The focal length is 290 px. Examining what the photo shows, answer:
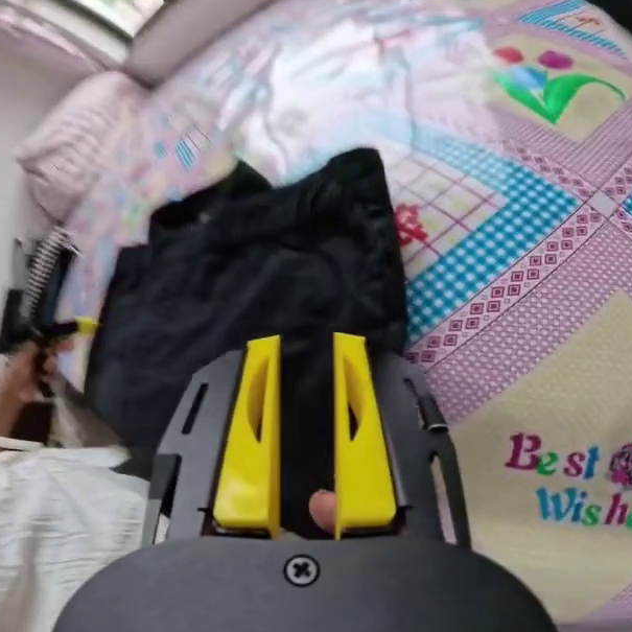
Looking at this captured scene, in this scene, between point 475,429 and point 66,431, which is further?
point 66,431

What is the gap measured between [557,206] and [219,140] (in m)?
0.641

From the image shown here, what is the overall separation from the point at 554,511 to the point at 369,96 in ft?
1.721

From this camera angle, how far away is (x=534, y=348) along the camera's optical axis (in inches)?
7.07

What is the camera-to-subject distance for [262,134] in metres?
0.483

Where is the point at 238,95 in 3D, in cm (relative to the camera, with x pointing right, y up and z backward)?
(-20.0, 59.1, -65.6)

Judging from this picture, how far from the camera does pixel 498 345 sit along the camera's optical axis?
194 mm

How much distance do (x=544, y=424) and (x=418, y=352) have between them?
0.112 m

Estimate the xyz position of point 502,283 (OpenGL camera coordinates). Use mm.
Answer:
(147, 29, -206)

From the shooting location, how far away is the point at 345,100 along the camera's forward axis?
0.395m

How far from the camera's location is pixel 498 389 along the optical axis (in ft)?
0.608

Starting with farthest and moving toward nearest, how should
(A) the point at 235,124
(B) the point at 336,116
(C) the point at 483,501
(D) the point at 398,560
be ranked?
(A) the point at 235,124
(B) the point at 336,116
(C) the point at 483,501
(D) the point at 398,560

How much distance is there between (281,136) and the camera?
17.47 inches

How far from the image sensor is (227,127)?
59.0 cm

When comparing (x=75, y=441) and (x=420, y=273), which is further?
(x=75, y=441)

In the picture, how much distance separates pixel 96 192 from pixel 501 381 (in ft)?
6.247

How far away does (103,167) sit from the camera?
1520 mm

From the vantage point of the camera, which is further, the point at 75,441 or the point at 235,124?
the point at 75,441

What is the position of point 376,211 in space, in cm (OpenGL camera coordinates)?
(5.4, 9.5, -25.6)

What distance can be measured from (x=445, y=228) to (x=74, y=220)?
212.4cm

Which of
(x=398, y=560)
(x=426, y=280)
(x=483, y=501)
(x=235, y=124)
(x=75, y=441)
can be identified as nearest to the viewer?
(x=398, y=560)

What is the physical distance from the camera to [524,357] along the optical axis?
0.596ft

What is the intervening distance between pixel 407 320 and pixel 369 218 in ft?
0.319
